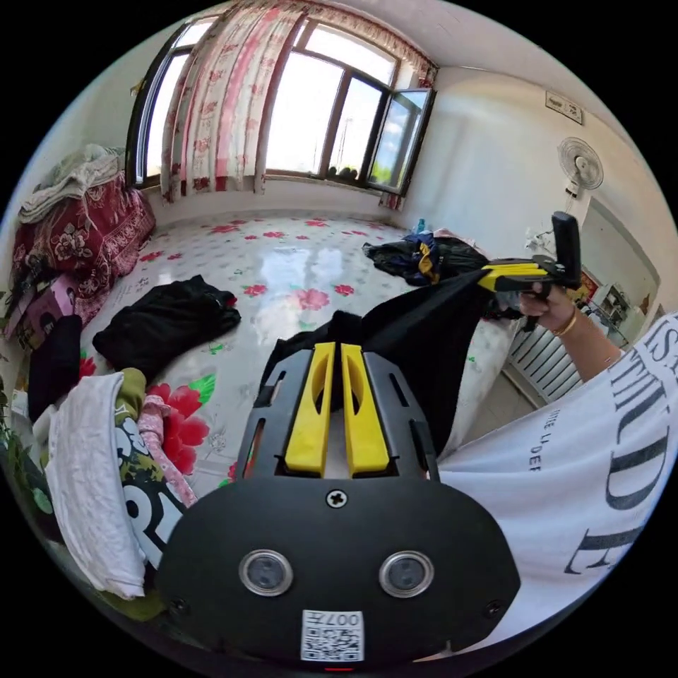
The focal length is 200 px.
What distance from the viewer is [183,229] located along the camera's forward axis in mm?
1070

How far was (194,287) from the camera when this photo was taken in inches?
20.06

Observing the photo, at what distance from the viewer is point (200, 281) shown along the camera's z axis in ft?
1.81

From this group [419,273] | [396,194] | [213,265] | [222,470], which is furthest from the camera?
[396,194]

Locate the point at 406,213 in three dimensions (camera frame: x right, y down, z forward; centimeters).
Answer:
(85.0, -172.4, 219.5)

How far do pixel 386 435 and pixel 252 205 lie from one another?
204.7 cm

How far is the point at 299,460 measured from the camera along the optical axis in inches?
2.41

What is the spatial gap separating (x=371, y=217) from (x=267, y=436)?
9.183 feet

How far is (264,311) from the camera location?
584 millimetres

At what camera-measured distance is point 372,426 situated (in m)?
0.07

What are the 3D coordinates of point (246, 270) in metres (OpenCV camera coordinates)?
(-0.402, -0.315, 0.754)

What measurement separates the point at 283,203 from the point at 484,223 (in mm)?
2155

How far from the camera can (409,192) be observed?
6.573 feet

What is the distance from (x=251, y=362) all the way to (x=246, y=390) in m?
0.08

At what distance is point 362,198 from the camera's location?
78.90 inches

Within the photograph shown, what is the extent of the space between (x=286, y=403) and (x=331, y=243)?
132.1 cm

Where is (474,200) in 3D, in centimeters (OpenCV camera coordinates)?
(150.3, -162.4, 157.8)

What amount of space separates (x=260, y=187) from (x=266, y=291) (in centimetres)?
139.8

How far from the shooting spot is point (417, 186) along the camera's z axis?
1.90m

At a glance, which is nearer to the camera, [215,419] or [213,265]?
[215,419]

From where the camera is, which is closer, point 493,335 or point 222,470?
point 222,470

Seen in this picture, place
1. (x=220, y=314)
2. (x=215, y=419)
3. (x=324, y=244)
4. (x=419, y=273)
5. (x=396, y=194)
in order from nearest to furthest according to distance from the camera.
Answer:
(x=215, y=419)
(x=220, y=314)
(x=419, y=273)
(x=324, y=244)
(x=396, y=194)

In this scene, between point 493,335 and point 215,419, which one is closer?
point 215,419
